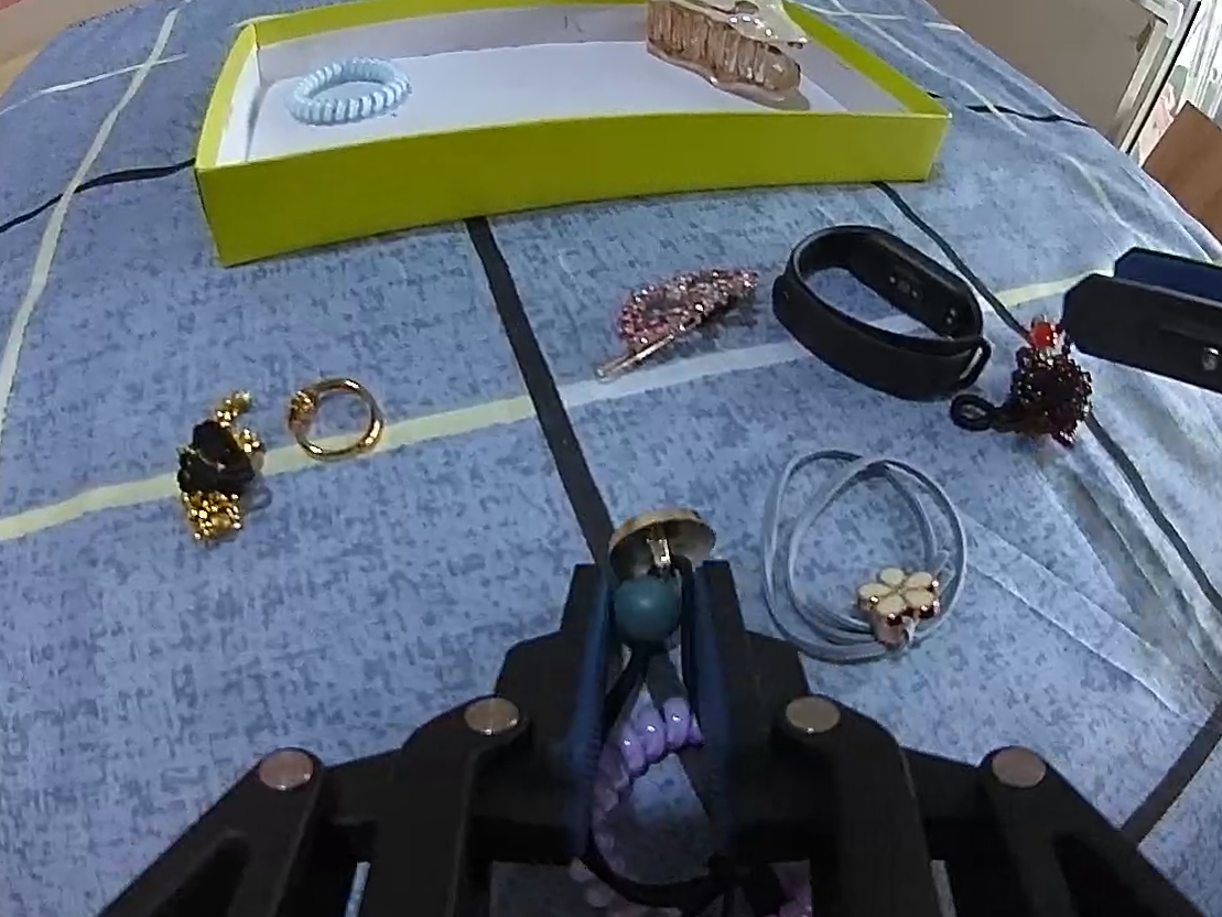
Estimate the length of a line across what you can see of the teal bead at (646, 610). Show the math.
Physical span: about 1.2 cm
Opposite edges: (646, 575), (646, 643)
Span in pixels = 643 - 575 = 68 px
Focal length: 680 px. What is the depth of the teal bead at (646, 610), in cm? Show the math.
Depth = focal length * physical span / span in pixels = 680 * 1.2 / 68 = 12.0 cm
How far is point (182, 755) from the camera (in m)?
0.093
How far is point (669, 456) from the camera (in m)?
0.154
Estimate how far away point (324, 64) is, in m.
0.261
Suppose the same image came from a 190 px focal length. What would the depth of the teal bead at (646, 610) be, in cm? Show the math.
Depth = focal length * physical span / span in pixels = 190 * 1.2 / 68 = 3.4 cm
